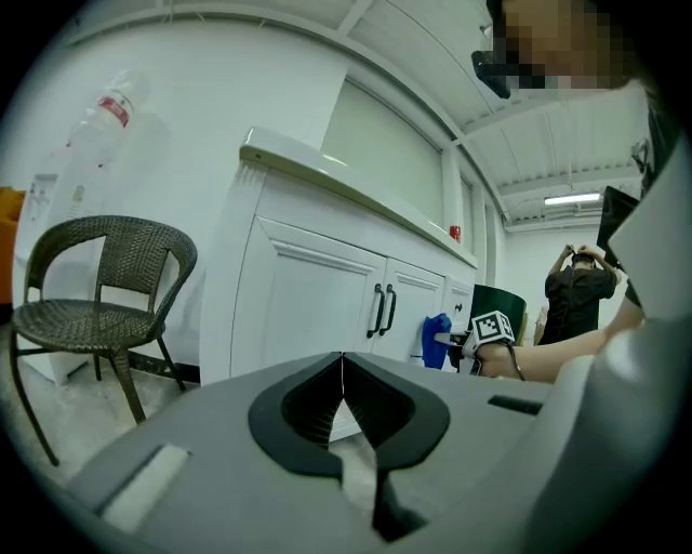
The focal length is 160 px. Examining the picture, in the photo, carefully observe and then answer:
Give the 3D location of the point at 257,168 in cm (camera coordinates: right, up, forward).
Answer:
(-14.6, 17.9, 23.0)

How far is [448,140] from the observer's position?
1655 mm

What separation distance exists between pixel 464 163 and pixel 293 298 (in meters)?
3.117

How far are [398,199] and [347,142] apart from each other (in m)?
1.093

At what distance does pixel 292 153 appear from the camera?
0.744 feet

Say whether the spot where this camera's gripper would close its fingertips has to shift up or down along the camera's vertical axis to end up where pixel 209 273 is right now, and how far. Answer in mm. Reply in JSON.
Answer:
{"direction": "up", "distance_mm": 54}

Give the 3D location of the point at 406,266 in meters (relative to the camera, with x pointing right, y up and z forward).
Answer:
(0.166, 0.018, 0.422)

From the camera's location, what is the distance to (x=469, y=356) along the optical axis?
0.297 metres

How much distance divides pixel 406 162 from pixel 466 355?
1.740 metres

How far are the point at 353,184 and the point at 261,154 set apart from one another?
17.1cm

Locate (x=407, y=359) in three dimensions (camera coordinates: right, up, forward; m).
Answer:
(0.191, -0.263, 0.444)

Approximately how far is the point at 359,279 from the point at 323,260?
0.092 m

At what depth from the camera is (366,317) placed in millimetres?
359

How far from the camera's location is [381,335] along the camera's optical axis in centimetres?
38.2

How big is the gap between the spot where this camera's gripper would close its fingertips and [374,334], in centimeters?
28.6

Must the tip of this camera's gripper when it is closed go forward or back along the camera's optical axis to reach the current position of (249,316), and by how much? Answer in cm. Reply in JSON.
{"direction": "forward", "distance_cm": 12.7}

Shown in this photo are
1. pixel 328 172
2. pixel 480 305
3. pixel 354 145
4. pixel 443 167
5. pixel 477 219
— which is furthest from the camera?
pixel 477 219

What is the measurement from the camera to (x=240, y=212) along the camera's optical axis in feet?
0.735

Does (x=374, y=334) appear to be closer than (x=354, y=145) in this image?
Yes

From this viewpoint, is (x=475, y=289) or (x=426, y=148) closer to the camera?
(x=475, y=289)

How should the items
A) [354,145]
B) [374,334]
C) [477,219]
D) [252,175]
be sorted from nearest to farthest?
[252,175]
[374,334]
[354,145]
[477,219]

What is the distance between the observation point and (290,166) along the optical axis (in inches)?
9.48

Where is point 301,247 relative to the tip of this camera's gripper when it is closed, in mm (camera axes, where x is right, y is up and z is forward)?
(-84, 99, 169)

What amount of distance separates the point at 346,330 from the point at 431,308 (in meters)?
0.335

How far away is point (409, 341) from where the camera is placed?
446mm

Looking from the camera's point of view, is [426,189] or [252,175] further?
[426,189]

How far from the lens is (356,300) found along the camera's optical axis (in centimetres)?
34.5
